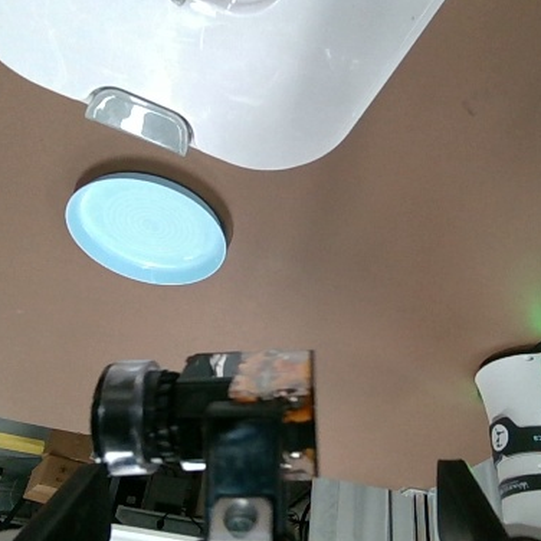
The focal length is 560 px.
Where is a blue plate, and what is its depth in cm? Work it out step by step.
Pixel: (141, 225)
Edges: (69, 202), (225, 254)
Size in the image = sqrt((225 - 69)**2 + (254 - 202)**2) = 164 px
Real size ~ 18.6 cm
Distance from the camera = focal length * real size / size in the image = 560 * 18.6 / 164 = 63.5 cm
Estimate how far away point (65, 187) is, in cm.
62.3
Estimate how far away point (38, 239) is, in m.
0.700
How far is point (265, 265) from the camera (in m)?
0.710
